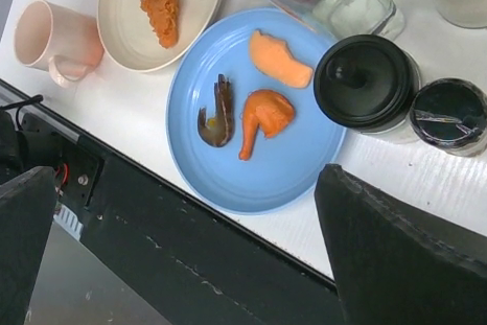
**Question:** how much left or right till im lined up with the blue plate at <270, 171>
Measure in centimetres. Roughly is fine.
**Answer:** 8 centimetres to the right, more or less.

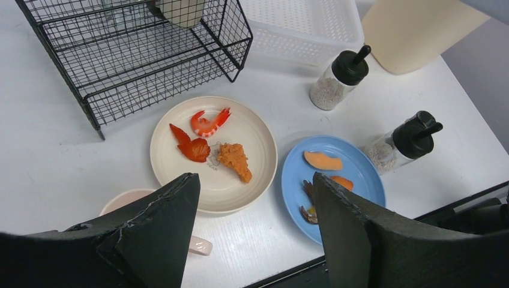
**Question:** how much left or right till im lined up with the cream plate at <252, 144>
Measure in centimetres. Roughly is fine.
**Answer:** 1 centimetre to the left, more or less.

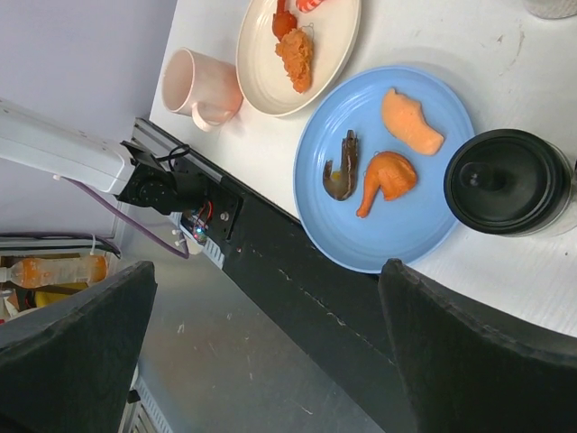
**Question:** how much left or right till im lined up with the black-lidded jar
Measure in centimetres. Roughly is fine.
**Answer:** 13 centimetres to the right, more or less.

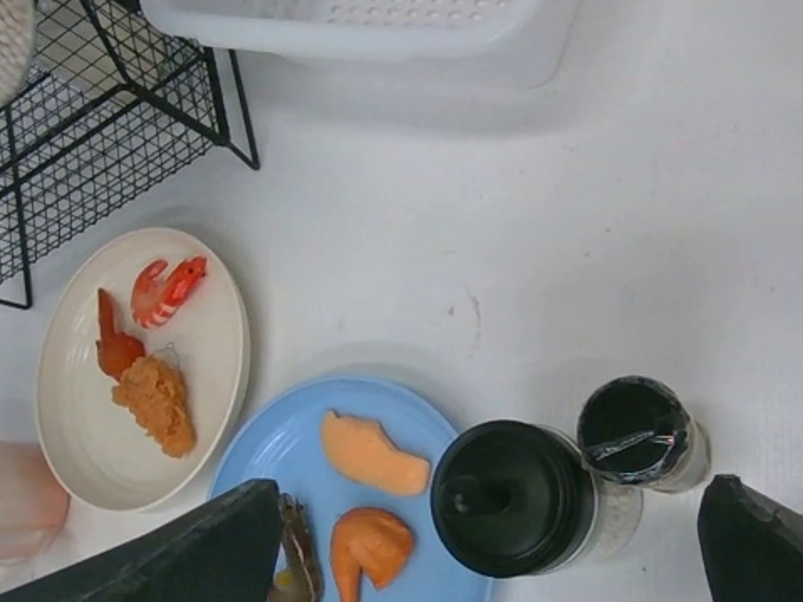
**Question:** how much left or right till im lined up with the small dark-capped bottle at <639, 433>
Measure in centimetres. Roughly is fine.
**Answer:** 5 centimetres to the right, more or less.

